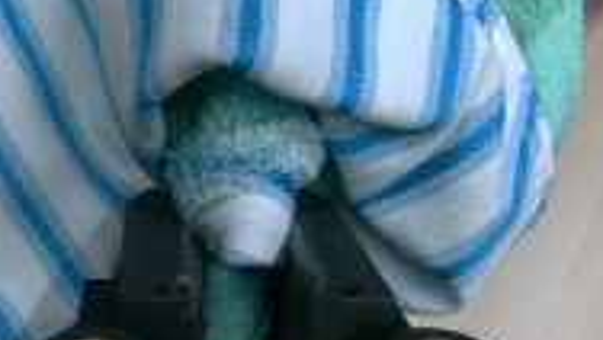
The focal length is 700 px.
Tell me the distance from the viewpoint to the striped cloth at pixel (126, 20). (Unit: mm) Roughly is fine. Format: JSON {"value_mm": 85}
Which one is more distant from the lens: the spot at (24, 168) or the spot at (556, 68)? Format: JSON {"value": "spot at (556, 68)"}
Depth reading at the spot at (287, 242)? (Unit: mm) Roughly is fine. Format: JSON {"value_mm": 93}
